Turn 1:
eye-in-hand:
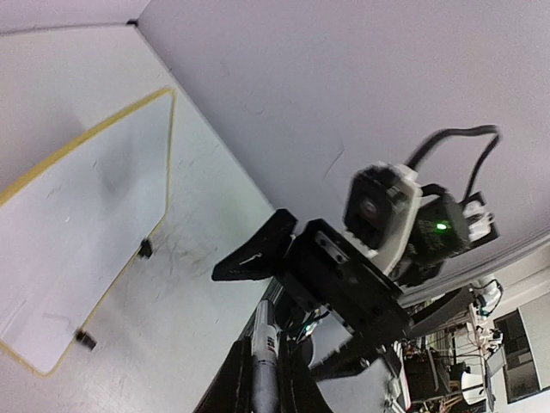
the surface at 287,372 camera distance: 0.070 metres
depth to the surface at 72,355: 0.260 metres
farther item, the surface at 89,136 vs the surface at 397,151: the surface at 397,151
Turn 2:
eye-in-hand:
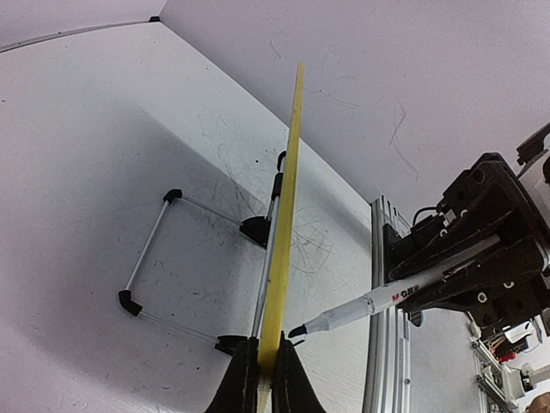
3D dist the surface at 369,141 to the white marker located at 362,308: 0.610 metres
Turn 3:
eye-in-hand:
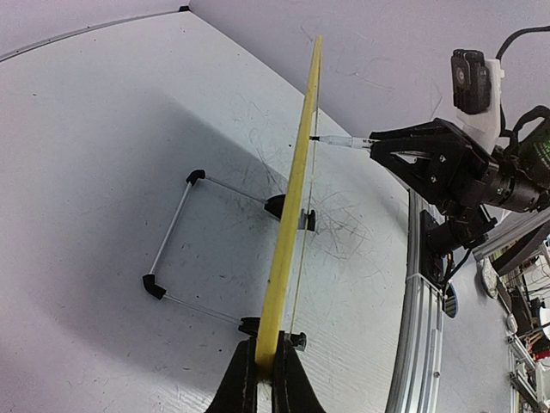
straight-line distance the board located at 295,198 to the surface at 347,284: 0.312 metres
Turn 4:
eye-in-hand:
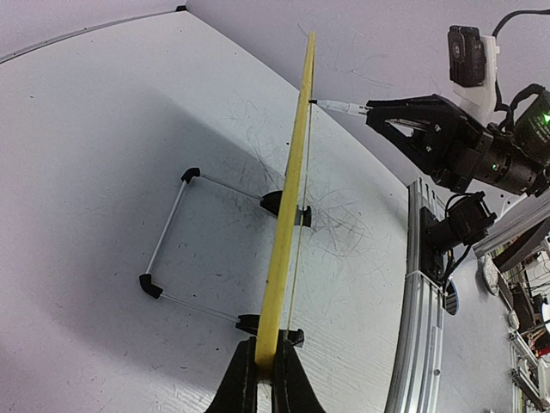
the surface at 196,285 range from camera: 0.273 metres
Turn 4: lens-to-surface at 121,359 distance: 0.198 metres
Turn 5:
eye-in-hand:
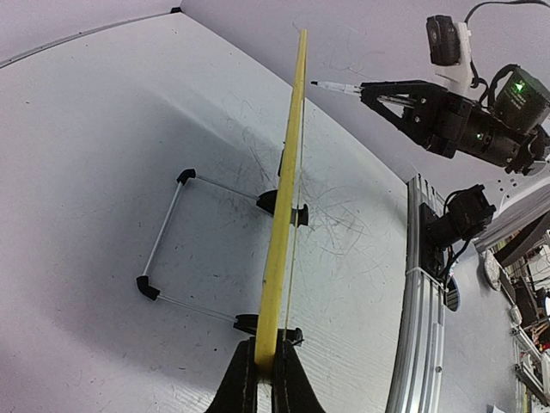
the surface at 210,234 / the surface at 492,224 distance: 0.760 metres
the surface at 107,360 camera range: 0.194 metres
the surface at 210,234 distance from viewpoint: 0.317 metres
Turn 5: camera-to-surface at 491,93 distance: 0.255 metres
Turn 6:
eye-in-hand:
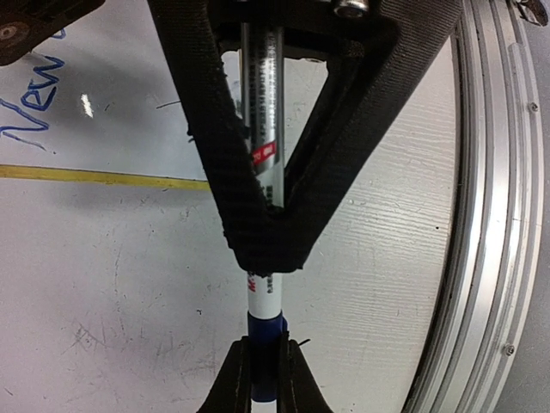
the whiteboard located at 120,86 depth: 0.153 metres
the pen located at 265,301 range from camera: 0.081 metres
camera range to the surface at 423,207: 0.229 metres
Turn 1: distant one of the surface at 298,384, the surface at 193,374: the surface at 193,374
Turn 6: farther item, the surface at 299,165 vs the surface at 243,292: the surface at 243,292
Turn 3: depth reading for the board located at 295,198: 0.112 metres
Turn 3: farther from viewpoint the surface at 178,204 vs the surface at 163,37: the surface at 163,37
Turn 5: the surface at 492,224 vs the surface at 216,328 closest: the surface at 216,328
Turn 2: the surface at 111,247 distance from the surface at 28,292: 0.093 metres
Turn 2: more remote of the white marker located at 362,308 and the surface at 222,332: the surface at 222,332
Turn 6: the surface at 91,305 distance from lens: 0.261 metres
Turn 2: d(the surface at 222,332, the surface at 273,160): 0.334 metres
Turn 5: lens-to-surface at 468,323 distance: 0.482 metres
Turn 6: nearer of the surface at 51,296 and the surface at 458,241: the surface at 458,241
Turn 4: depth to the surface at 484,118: 0.204 metres
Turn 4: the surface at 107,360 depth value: 0.192 metres
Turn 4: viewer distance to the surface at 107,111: 0.326 metres
